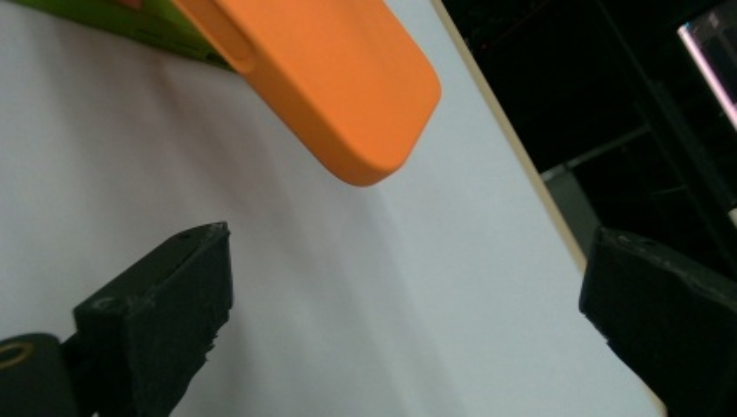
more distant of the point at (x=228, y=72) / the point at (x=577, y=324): The point at (x=577, y=324).
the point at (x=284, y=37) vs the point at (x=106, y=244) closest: The point at (x=284, y=37).
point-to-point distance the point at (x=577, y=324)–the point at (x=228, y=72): 0.323 m.
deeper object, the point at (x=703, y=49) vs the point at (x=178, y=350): The point at (x=703, y=49).
